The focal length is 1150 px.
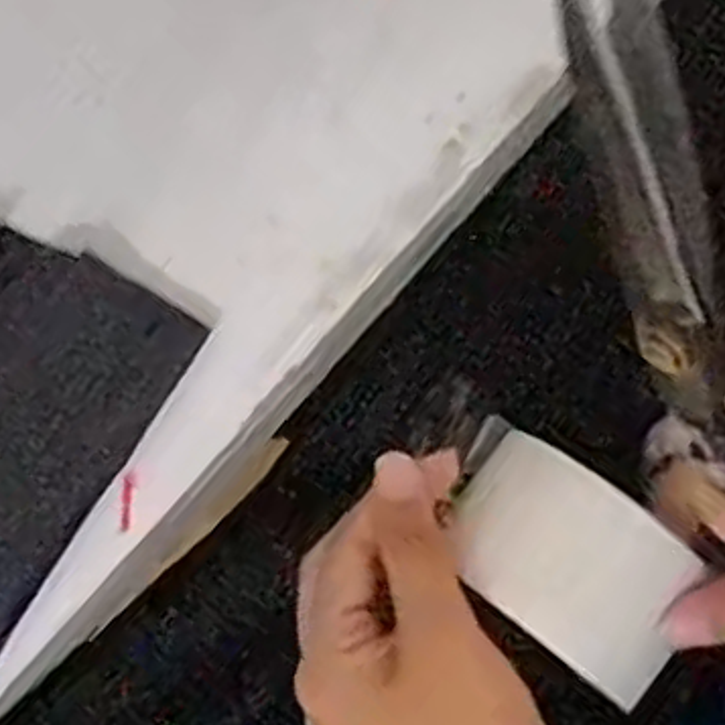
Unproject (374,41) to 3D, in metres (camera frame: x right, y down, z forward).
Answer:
(0.005, -0.120, 0.427)

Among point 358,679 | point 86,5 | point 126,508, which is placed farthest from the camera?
point 86,5

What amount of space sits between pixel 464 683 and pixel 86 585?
0.136m

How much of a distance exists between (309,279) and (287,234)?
0.020m

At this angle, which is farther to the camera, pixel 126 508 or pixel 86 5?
pixel 86 5

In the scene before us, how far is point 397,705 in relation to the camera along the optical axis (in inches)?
12.56

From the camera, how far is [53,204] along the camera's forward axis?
0.415 metres

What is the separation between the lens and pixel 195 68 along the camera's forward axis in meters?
0.431

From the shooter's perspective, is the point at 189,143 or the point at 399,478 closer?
the point at 399,478

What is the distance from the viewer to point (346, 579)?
339 millimetres

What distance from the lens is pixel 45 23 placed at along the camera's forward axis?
435mm

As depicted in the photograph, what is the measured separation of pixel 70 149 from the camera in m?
0.423

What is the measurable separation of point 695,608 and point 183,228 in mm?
213

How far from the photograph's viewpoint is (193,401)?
0.398 m

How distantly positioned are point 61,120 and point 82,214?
40 mm

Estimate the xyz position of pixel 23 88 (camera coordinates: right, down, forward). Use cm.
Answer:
(-12.8, -10.3, 42.8)

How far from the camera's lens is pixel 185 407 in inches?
15.65

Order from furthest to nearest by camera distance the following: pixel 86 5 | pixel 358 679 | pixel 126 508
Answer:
pixel 86 5, pixel 126 508, pixel 358 679

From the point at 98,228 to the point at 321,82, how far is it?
9.9 centimetres

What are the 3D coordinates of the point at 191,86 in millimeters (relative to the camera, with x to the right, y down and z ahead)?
(-65, -104, 430)

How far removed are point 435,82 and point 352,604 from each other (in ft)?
0.635

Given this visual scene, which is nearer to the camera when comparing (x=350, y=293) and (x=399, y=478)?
(x=399, y=478)

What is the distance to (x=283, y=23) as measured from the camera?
0.431 metres
